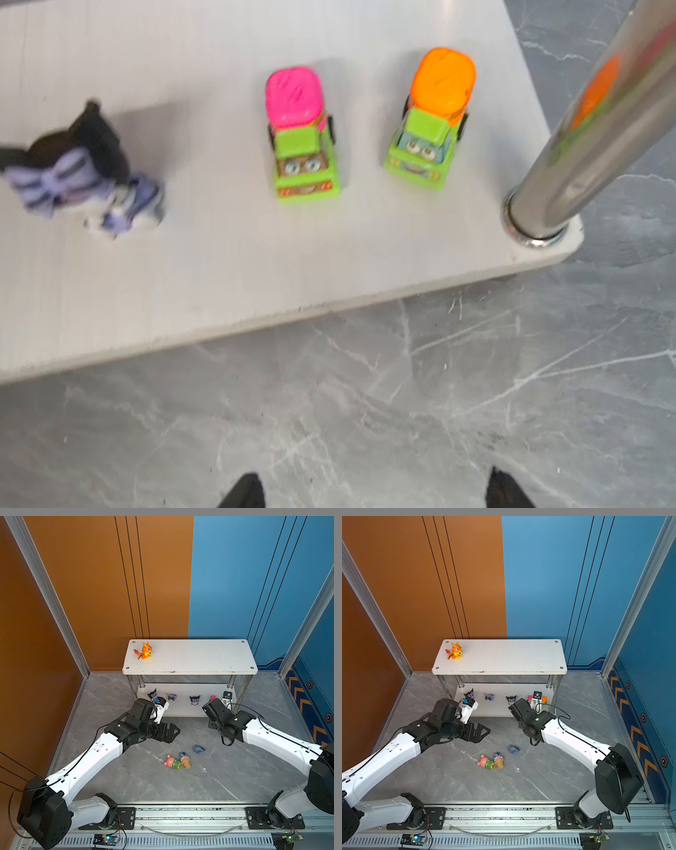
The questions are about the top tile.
Query: In image space from the wrist cam, does the gripper go up or down toward the chrome leg at [629, 90]?
Result: up
Query: What forward advance puts the fingertips level with the pink car at [302, 136], in cm? Roughly is fine.
Result: ~12cm
Query: Left/right offset of the chrome leg at [629, 90] with respect to the end effector, in cm? Roughly is fine.
Result: right: 7cm
Query: What's the left-right separation from the fingertips to the pink car at [302, 136], in cm? Roughly is fine.
Result: left: 3cm
Query: What depth would a depth sensor at the camera report for the chrome leg at [629, 90], in cm? Roughly is fine.
Result: ~11cm
